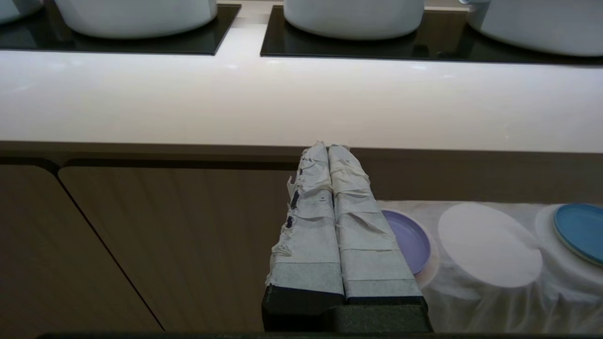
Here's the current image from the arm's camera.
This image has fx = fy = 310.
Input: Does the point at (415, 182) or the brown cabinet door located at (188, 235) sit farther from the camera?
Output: The brown cabinet door located at (188, 235).
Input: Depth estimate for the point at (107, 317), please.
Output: 68.1 centimeters.
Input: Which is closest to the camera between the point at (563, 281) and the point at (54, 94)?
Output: The point at (54, 94).
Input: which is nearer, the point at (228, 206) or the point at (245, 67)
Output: The point at (228, 206).
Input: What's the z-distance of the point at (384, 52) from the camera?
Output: 58.7 centimeters.
